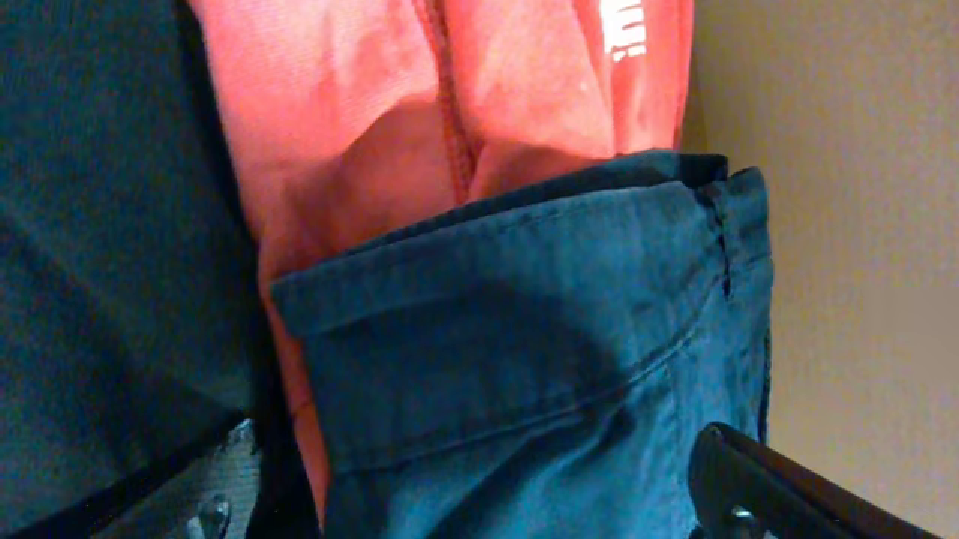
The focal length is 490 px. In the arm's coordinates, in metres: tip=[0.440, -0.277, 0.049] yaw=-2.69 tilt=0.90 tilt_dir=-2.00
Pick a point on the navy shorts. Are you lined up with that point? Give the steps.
Navy shorts: at (555, 345)
Where the gripper would land, going straight down: (474, 446)
Error right in the image ≈ 0.011 m
Error up in the image ≈ 0.019 m
Image right, in the arm's axes = (cos(yaw), sin(yaw)) = (cos(-2.69), sin(-2.69)) = (-0.900, -0.436)
Image up, in the arm's axes = (-sin(yaw), cos(yaw)) = (0.436, -0.900)
Move = error right × image right + error up × image up = 0.011 × (-0.900, -0.436) + 0.019 × (0.436, -0.900) = (-0.002, -0.022) m
Goal = tip + move = (0.440, -0.277) + (-0.002, -0.022) = (0.438, -0.299) m
Distance to move = √((-0.002)² + (-0.022)²) = 0.022 m
Lined up (within 0.02 m)? 0.022 ≥ 0.02, so no
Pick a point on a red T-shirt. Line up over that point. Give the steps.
Red T-shirt: at (451, 136)
Where the gripper would land, going straight down: (474, 446)
Error right in the image ≈ 0.001 m
Error up in the image ≈ 0.065 m
Image right, in the arm's axes = (cos(yaw), sin(yaw)) = (cos(-2.69), sin(-2.69)) = (-0.900, -0.436)
Image up, in the arm's axes = (-sin(yaw), cos(yaw)) = (0.436, -0.900)
Move = error right × image right + error up × image up = 0.001 × (-0.900, -0.436) + 0.065 × (0.436, -0.900) = (0.027, -0.059) m
Goal = tip + move = (0.440, -0.277) + (0.027, -0.059) = (0.467, -0.336) m
Distance to move = √(0.027² + (-0.059)²) = 0.065 m
Lined up already (within 0.02 m)? 0.065 ≥ 0.02, so no
